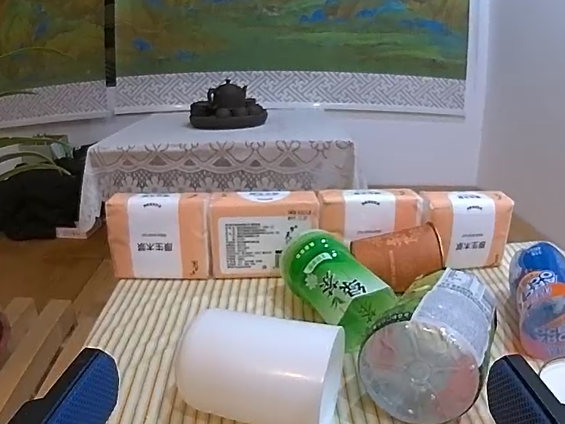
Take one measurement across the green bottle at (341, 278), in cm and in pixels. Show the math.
Actual size ≈ 5.6 cm
Opposite edges: (312, 307), (358, 262)
Apparent size = √((358 - 312)² + (307 - 262)²) = 64 px
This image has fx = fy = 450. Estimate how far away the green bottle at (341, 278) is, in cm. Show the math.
Depth = focal length × actual size / apparent size = 450 × 5.6 / 64 = 39.4 cm
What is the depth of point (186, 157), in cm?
114.0
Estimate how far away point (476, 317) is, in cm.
27.9
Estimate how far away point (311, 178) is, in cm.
116.7
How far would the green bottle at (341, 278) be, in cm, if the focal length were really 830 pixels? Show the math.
Depth = focal length × actual size / apparent size = 830 × 5.6 / 64 = 72.6 cm
